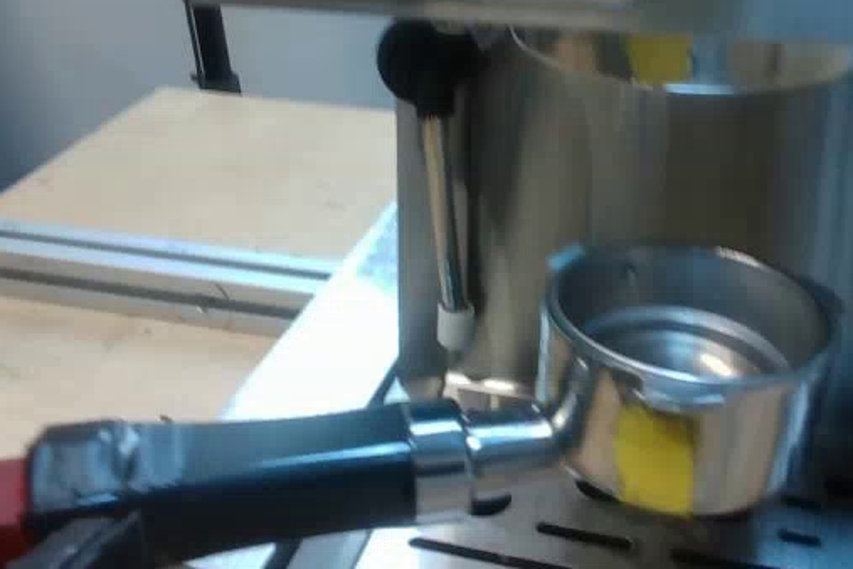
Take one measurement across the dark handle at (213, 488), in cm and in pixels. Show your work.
Actual size ≈ 7.0 cm
Edge pixels: (31, 498), (412, 478)
Size in the image = sqrt((412 - 31)^2 + (498 - 478)^2) = 382 px
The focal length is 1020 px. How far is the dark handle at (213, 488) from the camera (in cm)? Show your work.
Depth = focal length * actual size / size in the image = 1020 * 7.0 / 382 = 18.7 cm
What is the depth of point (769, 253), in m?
0.322
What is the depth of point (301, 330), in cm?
42.1
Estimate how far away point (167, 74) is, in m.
1.318
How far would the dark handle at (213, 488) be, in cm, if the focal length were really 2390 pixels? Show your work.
Depth = focal length * actual size / size in the image = 2390 * 7.0 / 382 = 43.8 cm
